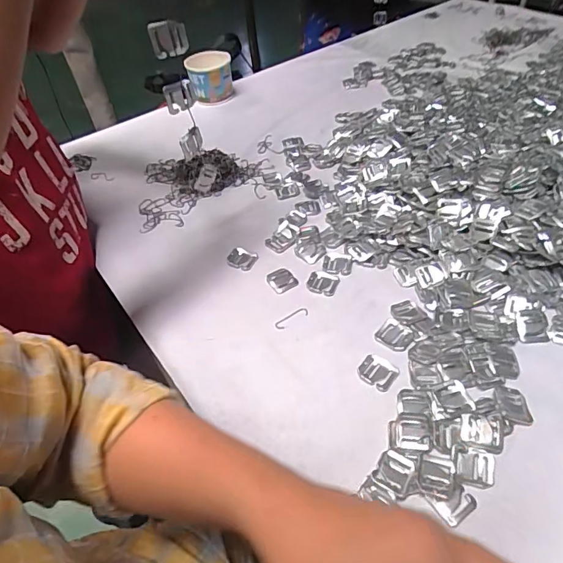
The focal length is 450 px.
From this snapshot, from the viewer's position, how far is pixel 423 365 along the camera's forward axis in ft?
1.483

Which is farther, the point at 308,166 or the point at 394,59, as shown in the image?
the point at 394,59

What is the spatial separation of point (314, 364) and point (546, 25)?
3.429 feet

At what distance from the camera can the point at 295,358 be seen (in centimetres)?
47.7

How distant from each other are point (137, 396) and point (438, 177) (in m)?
0.465

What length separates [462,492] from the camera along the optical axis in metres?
0.368

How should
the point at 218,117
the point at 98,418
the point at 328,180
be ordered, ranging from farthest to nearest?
the point at 218,117 > the point at 328,180 > the point at 98,418

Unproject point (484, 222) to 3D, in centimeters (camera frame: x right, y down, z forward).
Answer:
(23.9, -6.9, 53.2)

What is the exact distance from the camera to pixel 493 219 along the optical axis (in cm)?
52.9

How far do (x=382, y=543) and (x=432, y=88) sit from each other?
85.5 centimetres

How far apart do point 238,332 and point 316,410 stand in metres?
0.126

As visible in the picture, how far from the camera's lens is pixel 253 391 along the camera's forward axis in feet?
1.502

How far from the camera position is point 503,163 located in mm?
567

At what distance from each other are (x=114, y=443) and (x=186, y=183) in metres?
0.497

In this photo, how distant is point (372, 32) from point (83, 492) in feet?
3.861

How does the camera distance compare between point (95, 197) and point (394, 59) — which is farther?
point (394, 59)

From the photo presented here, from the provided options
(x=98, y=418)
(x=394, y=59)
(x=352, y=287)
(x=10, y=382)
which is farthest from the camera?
(x=394, y=59)

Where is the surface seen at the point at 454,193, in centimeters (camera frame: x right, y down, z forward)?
(21.8, -11.1, 56.8)

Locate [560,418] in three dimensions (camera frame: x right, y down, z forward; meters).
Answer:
(0.251, 0.123, 0.407)

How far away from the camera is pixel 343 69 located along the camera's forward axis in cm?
94.9

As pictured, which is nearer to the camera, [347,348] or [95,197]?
[347,348]

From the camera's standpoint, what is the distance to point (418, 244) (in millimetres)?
550

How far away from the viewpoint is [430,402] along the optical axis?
1.390ft
